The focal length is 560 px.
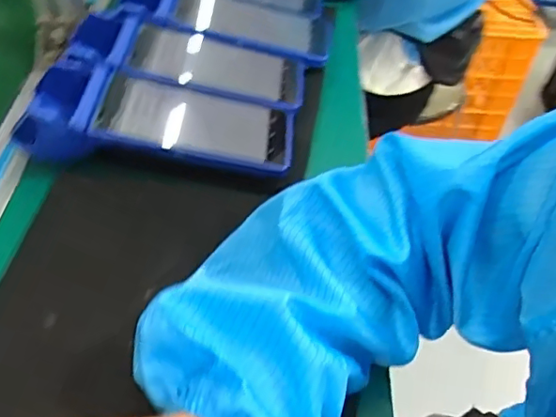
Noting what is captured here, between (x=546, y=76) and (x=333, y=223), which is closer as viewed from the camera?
(x=333, y=223)

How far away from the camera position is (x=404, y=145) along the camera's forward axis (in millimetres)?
374

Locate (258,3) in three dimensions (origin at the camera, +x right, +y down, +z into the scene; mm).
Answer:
(-21, -223, 607)

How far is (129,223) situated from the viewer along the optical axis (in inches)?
18.11

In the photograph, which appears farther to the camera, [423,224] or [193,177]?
[193,177]

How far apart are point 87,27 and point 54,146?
0.148 m

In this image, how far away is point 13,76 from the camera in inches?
29.54

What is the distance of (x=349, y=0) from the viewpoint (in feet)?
2.290

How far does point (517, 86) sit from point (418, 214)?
1252mm

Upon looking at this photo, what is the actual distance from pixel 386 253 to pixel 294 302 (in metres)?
0.067

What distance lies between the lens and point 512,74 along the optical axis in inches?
55.27

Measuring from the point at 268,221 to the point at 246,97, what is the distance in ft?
0.548

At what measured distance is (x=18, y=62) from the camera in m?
0.754

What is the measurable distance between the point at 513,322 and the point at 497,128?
1.314m

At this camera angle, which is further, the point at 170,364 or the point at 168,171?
the point at 168,171

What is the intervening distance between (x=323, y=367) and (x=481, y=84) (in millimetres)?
1301

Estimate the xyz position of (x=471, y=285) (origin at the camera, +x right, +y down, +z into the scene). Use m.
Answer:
(0.118, 0.047, 0.342)

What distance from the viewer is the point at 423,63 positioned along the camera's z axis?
34.96 inches

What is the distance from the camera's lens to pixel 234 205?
474 mm

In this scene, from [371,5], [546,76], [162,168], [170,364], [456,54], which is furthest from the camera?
[546,76]

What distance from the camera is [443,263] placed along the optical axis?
347 millimetres

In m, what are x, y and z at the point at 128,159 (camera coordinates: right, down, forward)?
(-0.120, -0.040, 0.446)

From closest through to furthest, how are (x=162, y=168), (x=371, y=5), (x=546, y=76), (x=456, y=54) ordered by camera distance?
(x=162, y=168), (x=371, y=5), (x=456, y=54), (x=546, y=76)
